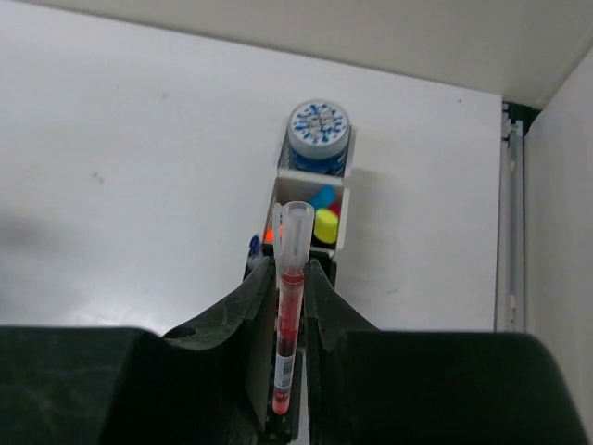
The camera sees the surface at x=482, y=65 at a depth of 54.6 cm.
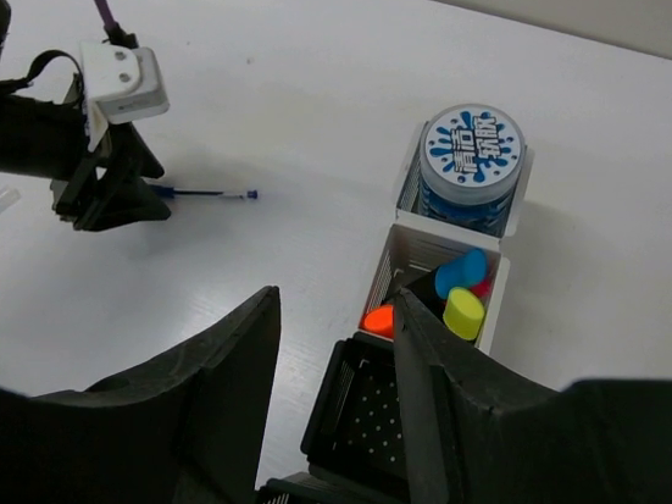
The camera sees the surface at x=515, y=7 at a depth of 47.9 cm.
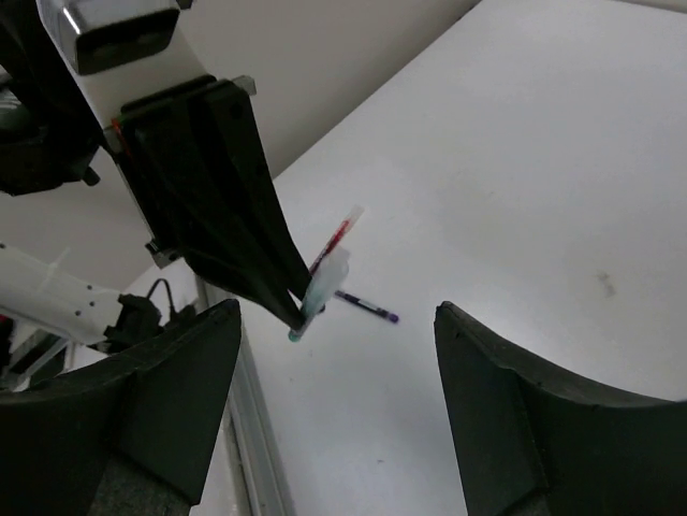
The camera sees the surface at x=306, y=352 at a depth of 54.1 cm.
